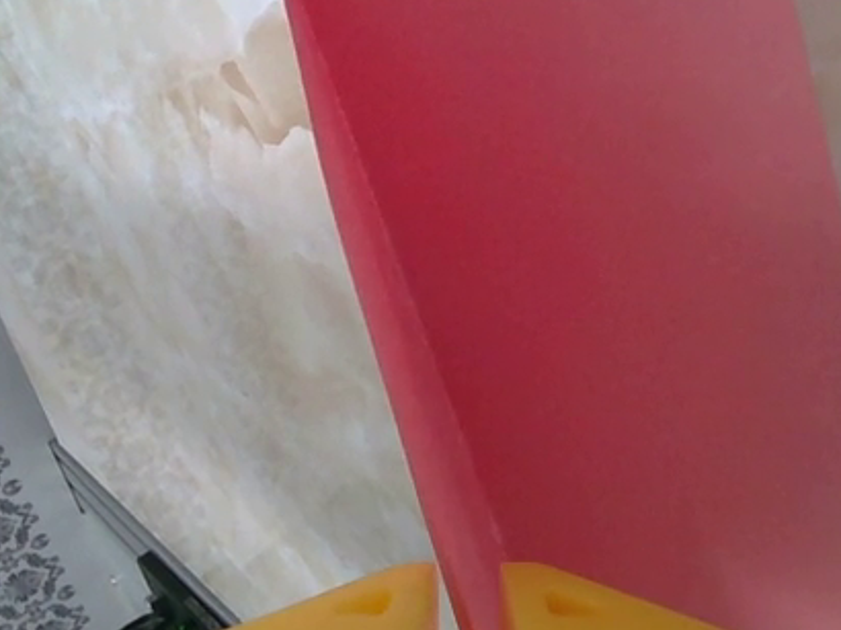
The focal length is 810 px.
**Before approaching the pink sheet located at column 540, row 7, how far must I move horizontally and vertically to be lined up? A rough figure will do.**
Approximately 0 in right and 2 in up.

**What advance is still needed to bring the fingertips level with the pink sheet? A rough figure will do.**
2 in in the pointing direction.

